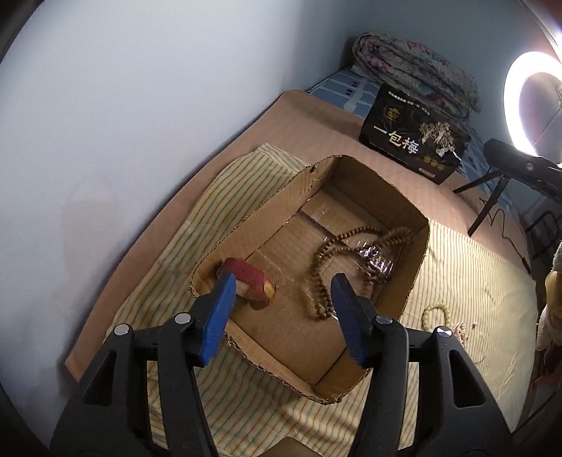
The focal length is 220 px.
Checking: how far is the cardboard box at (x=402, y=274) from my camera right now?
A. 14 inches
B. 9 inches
B
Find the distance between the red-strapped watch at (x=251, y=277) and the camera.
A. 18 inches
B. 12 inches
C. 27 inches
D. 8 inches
D
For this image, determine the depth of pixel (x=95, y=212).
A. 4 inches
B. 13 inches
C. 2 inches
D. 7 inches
D
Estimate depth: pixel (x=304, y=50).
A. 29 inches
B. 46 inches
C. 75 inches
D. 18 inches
D
